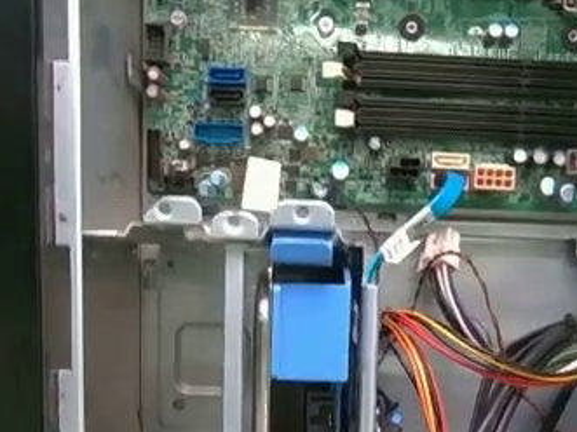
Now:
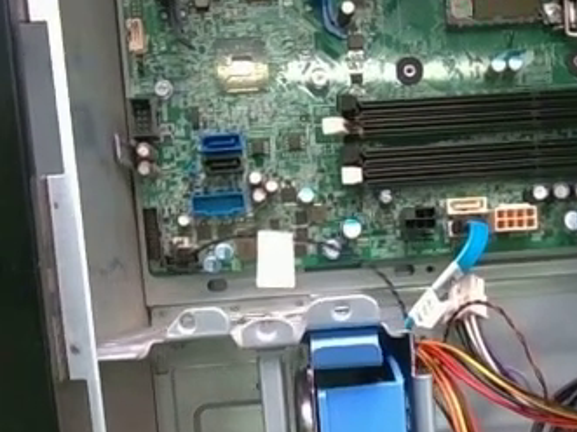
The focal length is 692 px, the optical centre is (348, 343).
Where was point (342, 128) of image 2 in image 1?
[340, 73]
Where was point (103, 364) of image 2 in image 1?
[88, 241]
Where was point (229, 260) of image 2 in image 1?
[223, 187]
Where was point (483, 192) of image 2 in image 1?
[468, 150]
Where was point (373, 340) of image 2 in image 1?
[327, 243]
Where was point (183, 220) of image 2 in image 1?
[184, 144]
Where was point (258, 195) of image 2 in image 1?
[256, 129]
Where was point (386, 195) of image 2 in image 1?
[375, 142]
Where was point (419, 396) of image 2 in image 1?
[366, 304]
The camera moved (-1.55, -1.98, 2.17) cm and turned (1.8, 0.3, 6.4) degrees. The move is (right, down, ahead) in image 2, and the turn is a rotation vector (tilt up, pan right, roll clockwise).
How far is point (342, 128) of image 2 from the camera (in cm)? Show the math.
Match in image 1: (340, 73)
Lens distortion: small
Without the rotation = (340, 73) rotated by (-1.8, -0.3, -6.4) degrees = (308, 100)
Parallax in x = 308 − 342 = -34 px
Pixels from centre = 308 − 348 = -40 px
Depth = (focal length × move right − pixels from centre × move ahead) / parallax = (692 × (-1.55) − (-40) × 2.17) / (-34) = (-1072.6 − (-86.8)) / (-34) = -985.8 / (-34) = 29.0 cm
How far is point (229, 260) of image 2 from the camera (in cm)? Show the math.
Match in image 1: (223, 187)
Lens distortion: small
Without the rotation = (223, 187) rotated by (-1.8, -0.3, -6.4) degrees = (205, 224)
Parallax in y = 224 − 260 = -36 px
Pixels from centre = 224 − 343 = -119 px
Depth = (focal length × move down − pixels from centre × move ahead) / parallax = (692 × (-1.98) − (-119) × 2.17) / (-36) = (-1370.16 − (-258.23)) / (-36) = -1111.93 / (-36) = 30.9 cm
